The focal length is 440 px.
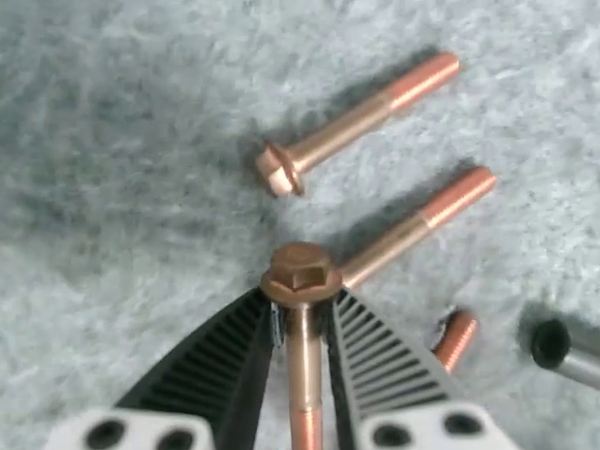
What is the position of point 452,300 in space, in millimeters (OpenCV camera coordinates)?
(54, 27, 155)

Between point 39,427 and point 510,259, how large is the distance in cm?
16.7

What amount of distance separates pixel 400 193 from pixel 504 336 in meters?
0.07

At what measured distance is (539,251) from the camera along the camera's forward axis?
0.16 m

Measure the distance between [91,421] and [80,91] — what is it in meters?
0.10

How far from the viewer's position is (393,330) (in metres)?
0.10

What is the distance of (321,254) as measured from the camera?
4.31 inches

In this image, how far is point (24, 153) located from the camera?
0.427ft

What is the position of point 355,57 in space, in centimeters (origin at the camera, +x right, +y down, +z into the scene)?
(1.8, -5.4, 14.3)

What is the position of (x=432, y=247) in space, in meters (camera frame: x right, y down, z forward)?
(0.046, 0.008, 0.152)

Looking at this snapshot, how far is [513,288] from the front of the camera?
158mm

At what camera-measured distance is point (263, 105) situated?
0.14 metres

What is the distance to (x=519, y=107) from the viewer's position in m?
0.15

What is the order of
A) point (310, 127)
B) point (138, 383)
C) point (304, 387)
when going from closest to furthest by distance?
point (138, 383)
point (304, 387)
point (310, 127)

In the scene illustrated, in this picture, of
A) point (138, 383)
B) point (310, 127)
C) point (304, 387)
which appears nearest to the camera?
point (138, 383)

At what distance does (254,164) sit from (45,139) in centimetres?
6.2

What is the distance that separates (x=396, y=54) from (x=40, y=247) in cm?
12.8

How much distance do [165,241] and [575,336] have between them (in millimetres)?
141

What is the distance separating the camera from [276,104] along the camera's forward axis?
140mm

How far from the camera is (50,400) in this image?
137 millimetres

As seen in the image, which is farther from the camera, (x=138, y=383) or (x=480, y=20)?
(x=480, y=20)

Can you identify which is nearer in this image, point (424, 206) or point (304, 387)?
point (304, 387)

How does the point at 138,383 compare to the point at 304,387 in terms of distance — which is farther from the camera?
the point at 304,387
